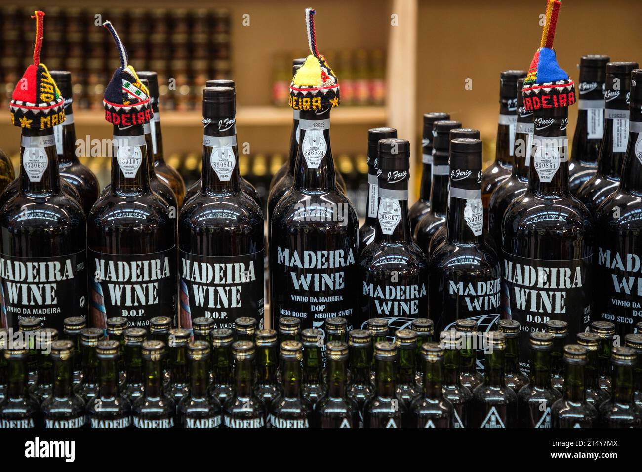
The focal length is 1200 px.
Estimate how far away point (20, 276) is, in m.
1.04
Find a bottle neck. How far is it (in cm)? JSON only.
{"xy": [549, 153], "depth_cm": 103.6}
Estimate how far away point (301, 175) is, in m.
1.07
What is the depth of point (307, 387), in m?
0.94
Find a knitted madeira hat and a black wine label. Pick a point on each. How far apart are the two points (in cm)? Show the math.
Knitted madeira hat: pixel (37, 92), depth ≈ 101.5 cm
Black wine label: pixel (546, 296), depth ≈ 103.0 cm
Offset in the image plane ≈ 46.8 cm
Depth offset = 103.0 - 101.5 = 1.5 cm
Straight-line distance = sqrt(offset in the image plane^2 + depth offset^2) = sqrt(46.8^2 + 1.5^2) = 46.8 cm
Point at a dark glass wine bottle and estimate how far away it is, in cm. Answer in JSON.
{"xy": [548, 239], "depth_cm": 102.9}
